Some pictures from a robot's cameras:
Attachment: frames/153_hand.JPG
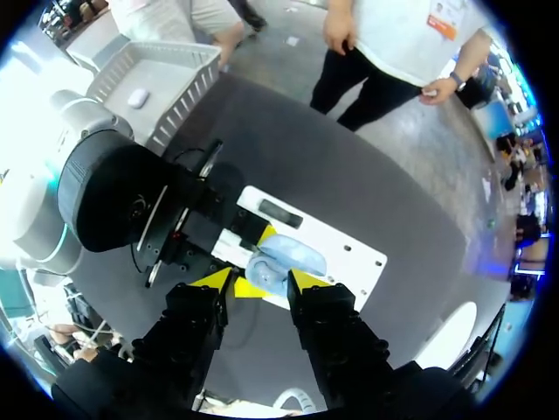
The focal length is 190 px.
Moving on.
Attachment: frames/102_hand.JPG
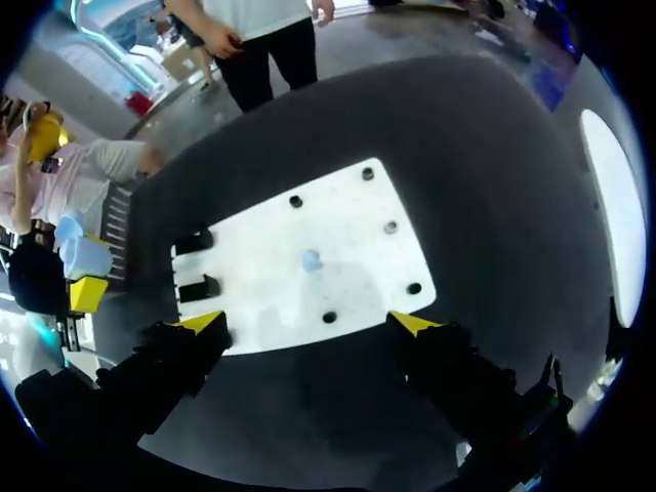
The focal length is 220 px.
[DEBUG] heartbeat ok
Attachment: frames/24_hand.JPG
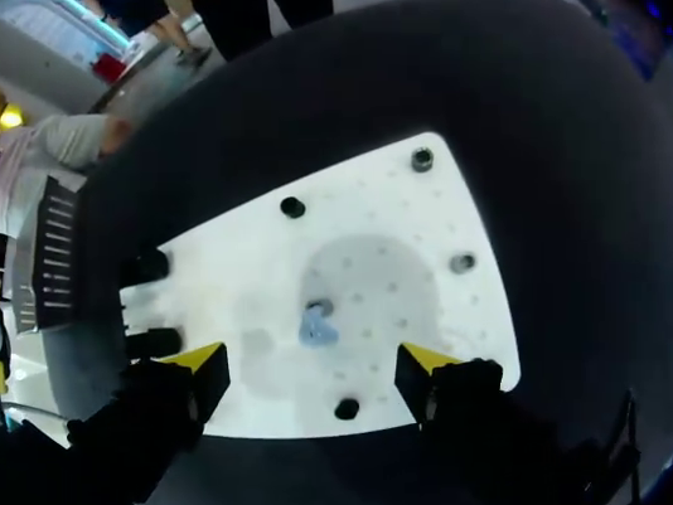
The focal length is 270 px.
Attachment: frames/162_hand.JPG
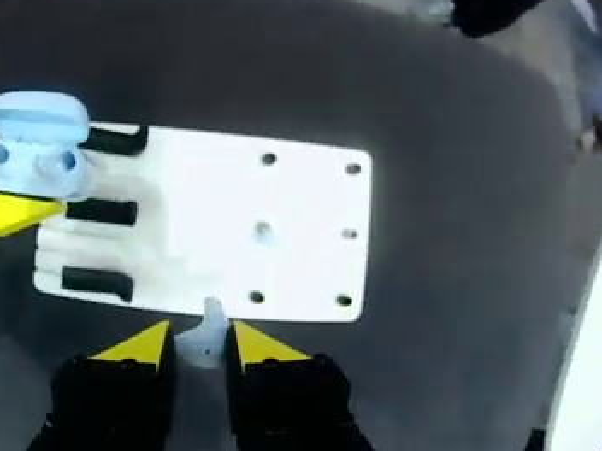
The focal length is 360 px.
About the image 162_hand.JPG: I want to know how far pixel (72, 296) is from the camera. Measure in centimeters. It's about 26.4 cm away.
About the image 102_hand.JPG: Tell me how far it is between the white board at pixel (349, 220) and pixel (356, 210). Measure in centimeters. I get 1.3 cm.
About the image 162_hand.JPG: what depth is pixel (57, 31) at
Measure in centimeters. Looks like 26.3 cm.
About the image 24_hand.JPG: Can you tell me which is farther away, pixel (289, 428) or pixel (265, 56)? Pixel (265, 56), it's more distant.
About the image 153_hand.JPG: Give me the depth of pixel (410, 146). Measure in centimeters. That's 109.1 cm.
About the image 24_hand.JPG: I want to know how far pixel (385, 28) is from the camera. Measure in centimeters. The depth is 17.2 cm.
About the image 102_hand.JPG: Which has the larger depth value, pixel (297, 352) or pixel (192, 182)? That would be pixel (192, 182).
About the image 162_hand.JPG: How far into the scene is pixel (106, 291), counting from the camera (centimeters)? Around 25.4 cm.
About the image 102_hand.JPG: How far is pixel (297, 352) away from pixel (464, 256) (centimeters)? It's about 19.0 cm.
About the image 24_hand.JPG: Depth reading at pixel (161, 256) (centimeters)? Its depth is about 17.1 cm.
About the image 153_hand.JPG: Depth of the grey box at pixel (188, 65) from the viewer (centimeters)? The grey box at pixel (188, 65) sits about 29.9 cm away.
